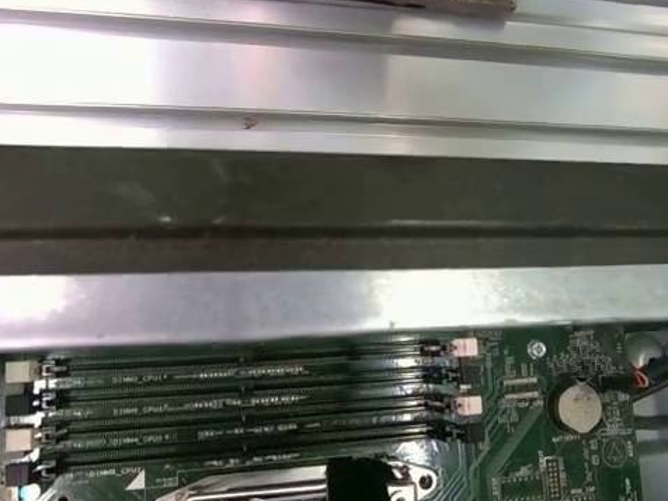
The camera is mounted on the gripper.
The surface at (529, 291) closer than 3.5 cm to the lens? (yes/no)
no
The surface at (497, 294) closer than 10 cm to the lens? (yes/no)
yes
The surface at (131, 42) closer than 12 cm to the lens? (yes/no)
no
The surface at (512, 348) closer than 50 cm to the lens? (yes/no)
yes
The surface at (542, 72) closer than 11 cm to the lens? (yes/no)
no
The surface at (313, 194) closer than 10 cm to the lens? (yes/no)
yes
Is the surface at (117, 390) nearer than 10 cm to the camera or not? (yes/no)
no
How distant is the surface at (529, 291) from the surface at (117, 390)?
16.1 cm
